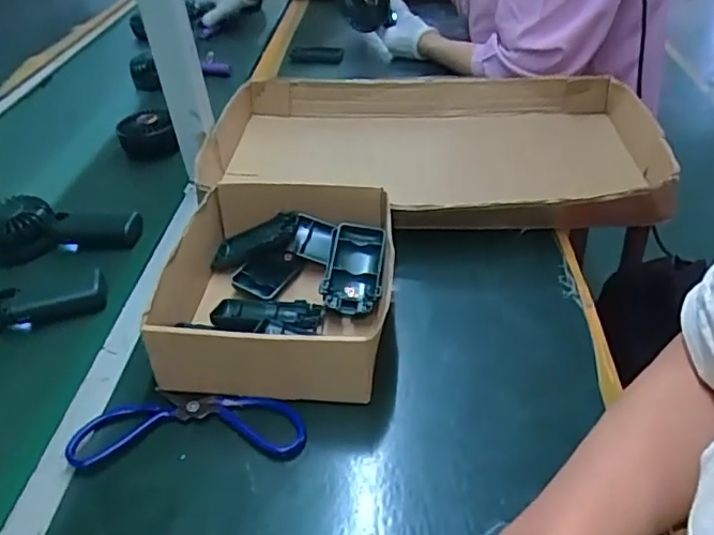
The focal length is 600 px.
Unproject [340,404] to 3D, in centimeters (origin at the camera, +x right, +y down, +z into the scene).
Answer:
(-1.2, 10.7, 46.7)

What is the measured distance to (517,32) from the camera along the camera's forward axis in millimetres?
839

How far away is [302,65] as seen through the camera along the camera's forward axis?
3.283 feet

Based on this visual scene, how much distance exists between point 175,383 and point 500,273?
0.320 m

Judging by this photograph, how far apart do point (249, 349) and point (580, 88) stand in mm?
629

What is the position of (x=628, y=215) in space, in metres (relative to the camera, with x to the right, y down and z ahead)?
(0.276, -0.053, 0.610)

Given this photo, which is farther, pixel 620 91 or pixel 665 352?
pixel 620 91

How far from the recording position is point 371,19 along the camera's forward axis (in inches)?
40.38

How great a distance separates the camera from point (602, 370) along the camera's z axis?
1.651 ft

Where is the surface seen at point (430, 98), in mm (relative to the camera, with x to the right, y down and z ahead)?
(103, -235, 836)

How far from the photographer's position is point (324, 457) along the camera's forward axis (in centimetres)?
43.8

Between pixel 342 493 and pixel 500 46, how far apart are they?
709mm

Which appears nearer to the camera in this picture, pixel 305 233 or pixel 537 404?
pixel 537 404

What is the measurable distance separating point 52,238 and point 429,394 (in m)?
0.447

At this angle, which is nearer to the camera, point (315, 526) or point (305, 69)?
point (315, 526)

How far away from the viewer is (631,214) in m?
0.608

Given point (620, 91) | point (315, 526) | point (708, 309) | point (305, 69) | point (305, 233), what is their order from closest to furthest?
point (708, 309) → point (315, 526) → point (305, 233) → point (620, 91) → point (305, 69)

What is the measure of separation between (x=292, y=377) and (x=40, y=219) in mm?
383

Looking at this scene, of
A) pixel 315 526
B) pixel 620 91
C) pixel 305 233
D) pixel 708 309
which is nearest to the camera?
pixel 708 309

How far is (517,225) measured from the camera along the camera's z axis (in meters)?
0.619

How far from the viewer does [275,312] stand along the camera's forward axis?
21.04 inches

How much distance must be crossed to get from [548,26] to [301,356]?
2.083ft

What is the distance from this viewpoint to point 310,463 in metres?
0.435
